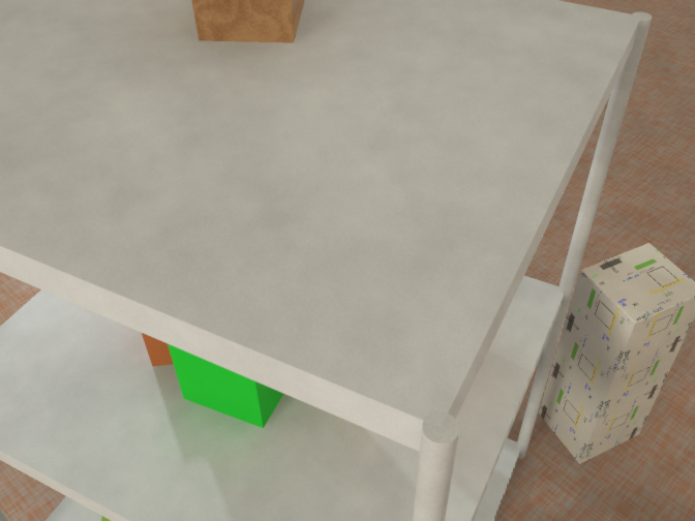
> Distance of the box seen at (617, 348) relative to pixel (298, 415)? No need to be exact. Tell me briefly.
Roughly 27 centimetres.
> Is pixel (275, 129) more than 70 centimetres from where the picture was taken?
no
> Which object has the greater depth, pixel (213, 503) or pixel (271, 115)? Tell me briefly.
That would be pixel (213, 503).
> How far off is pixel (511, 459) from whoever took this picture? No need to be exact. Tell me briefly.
Roughly 67 centimetres from the viewpoint.
